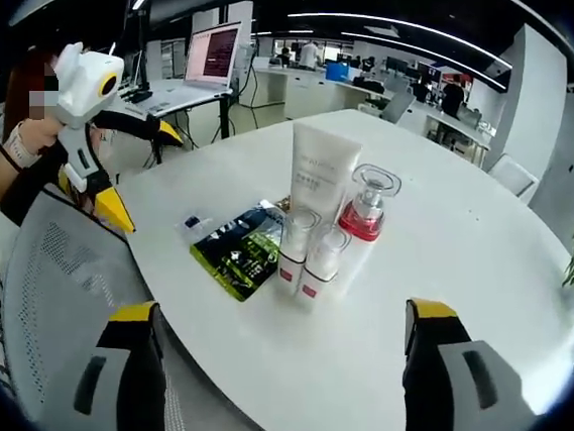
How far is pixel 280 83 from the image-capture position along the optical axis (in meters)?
3.221

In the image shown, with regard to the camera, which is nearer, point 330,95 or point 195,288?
point 195,288

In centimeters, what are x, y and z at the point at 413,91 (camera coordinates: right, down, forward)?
(209.2, -202.7, 262.3)

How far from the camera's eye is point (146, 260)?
0.849ft

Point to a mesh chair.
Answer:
[54, 301]

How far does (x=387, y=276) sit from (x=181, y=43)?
5.399m

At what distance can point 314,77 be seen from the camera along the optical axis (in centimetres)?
232.7

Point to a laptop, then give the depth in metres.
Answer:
[211,57], 0.542 metres

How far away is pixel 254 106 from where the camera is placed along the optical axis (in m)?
3.301

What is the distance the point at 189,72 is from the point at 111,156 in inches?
38.67

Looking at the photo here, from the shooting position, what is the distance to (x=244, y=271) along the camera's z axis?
0.267m

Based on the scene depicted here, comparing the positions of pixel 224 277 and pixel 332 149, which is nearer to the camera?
pixel 332 149

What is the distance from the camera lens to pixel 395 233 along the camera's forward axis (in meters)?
0.340

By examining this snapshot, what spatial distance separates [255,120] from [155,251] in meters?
2.917

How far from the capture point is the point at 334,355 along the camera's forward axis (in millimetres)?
192

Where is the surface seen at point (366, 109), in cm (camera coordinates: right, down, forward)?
(97.7, -128.4, 224.1)

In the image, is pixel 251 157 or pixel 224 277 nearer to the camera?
pixel 224 277

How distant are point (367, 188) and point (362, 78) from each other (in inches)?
106.08

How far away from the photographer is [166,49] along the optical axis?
120.91 inches
